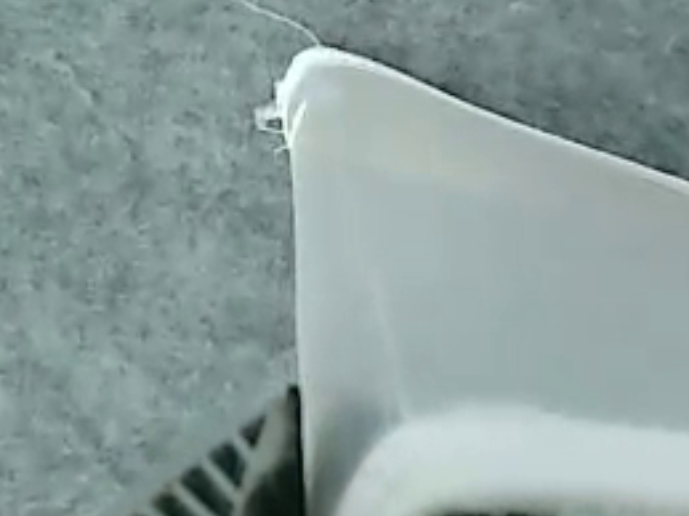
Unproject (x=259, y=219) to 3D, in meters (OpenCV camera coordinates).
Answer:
(-0.020, -0.009, 0.281)

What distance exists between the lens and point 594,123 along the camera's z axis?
0.287 m

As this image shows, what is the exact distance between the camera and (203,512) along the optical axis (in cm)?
10.9

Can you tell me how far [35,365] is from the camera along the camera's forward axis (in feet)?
0.897

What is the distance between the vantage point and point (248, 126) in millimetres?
286

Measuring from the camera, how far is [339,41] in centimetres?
29.1

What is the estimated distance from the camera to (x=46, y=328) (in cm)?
27.5

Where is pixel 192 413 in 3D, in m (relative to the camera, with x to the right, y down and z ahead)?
(-0.034, 0.035, 0.272)

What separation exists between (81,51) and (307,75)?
2.09 inches

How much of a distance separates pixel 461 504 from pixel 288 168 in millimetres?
188

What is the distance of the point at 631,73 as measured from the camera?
0.954 feet

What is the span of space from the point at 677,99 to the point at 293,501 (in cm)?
20.1

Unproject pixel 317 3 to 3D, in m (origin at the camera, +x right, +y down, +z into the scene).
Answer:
(-0.006, -0.061, 0.293)

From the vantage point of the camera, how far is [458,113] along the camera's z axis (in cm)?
27.6

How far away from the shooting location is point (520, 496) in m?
0.102
